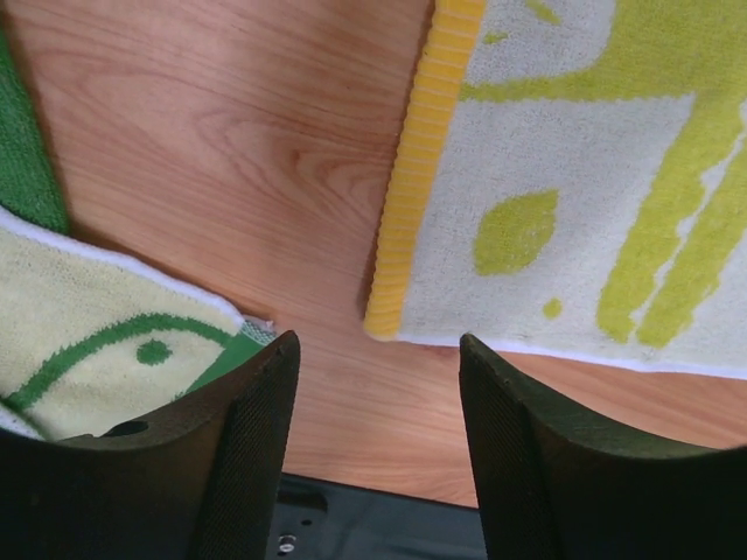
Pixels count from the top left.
Q1. Looking at this frame, how far are the fingertips from the yellow hem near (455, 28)? (Unit: meters) Digits only.
A1. 0.098

